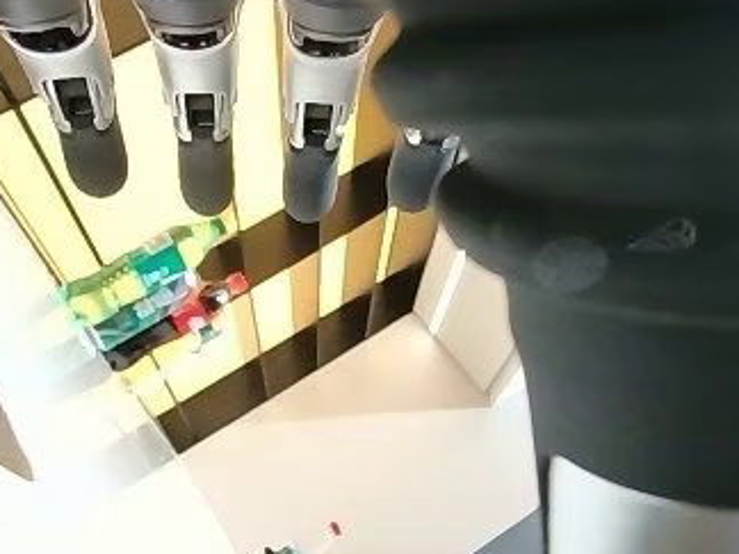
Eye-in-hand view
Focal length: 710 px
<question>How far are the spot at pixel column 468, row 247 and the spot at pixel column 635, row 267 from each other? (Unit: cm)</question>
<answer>1.6 centimeters</answer>
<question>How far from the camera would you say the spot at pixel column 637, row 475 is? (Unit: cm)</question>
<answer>8.4 centimeters</answer>
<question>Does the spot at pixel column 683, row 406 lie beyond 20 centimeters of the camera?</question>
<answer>No</answer>
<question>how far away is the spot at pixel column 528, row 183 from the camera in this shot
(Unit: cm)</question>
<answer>6.8 centimeters</answer>
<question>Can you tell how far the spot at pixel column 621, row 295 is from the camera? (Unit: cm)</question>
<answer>7.0 centimeters</answer>
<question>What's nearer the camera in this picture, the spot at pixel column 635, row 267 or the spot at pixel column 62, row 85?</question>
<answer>The spot at pixel column 635, row 267</answer>
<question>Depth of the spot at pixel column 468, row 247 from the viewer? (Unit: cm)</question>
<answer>7.8 centimeters</answer>
